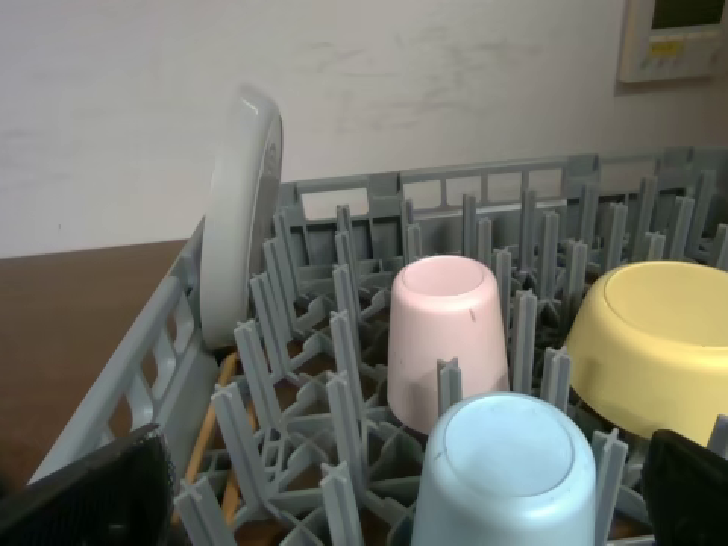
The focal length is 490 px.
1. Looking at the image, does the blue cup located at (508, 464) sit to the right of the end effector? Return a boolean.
True
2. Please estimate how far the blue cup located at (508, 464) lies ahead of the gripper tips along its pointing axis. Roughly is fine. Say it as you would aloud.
Five centimetres.
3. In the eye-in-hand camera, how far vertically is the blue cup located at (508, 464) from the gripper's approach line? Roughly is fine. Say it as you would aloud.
Six centimetres down.
